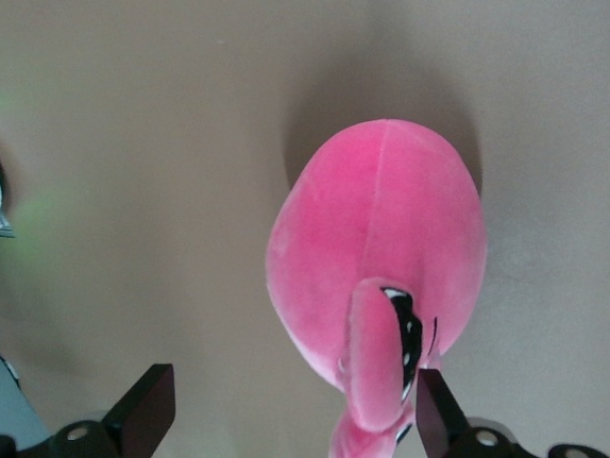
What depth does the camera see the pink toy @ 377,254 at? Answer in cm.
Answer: 19.5 cm
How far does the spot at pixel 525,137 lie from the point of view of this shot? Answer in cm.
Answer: 26.8 cm
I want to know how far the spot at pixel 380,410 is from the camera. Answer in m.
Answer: 0.166 m
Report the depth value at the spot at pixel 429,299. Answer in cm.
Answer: 19.4 cm
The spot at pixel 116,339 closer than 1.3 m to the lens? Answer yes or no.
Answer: yes
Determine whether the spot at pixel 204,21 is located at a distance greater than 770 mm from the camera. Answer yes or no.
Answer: no
